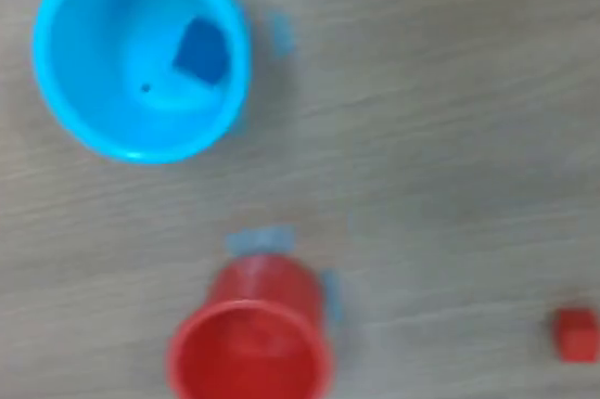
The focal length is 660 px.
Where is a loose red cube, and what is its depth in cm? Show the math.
Pixel: (578, 333)
Edge pixels: (577, 305), (577, 362)
Apparent span = 362 - 305 = 57 px
Real span ≈ 3.7 cm
Depth = focal length · real span / apparent span = 660 · 3.7 / 57 = 42.8 cm
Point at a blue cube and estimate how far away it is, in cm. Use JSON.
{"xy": [201, 51], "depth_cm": 35.1}
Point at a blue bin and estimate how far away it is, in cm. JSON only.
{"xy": [86, 101], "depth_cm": 33.9}
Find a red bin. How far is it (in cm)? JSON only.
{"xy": [258, 286], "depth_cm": 38.7}
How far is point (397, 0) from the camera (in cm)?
36.6
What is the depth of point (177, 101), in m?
0.386
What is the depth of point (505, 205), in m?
0.416
